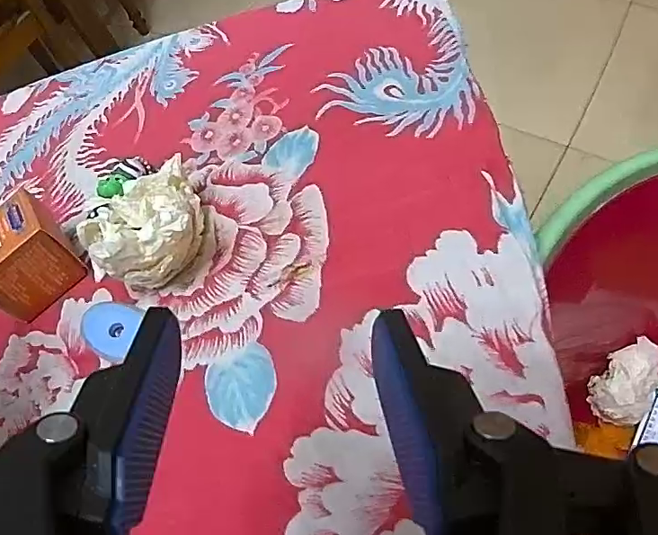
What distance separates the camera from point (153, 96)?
1.178 feet

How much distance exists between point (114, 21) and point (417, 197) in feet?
5.79

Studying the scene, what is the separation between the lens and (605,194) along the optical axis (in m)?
0.25

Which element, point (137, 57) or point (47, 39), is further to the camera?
point (47, 39)

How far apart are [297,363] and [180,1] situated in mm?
1731

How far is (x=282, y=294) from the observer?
24.4 cm

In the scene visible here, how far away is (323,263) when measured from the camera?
24.6 cm

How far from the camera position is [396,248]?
240mm

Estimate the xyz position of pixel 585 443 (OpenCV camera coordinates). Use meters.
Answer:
(0.203, 0.145, 0.390)

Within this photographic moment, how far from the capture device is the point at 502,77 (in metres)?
1.04

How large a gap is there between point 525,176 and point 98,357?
32.19 inches

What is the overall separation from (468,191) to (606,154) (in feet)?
2.55

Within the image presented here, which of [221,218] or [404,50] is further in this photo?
[404,50]

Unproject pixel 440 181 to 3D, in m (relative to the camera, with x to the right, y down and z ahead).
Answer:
(0.052, -0.039, 0.252)

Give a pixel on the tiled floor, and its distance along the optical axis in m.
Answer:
(598, 35), 1.016 m

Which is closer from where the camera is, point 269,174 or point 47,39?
point 269,174

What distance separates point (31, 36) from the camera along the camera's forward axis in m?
1.01

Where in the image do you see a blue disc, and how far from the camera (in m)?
(112, 327), 0.256 m

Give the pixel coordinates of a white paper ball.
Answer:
(629, 377)

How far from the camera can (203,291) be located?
25.7cm
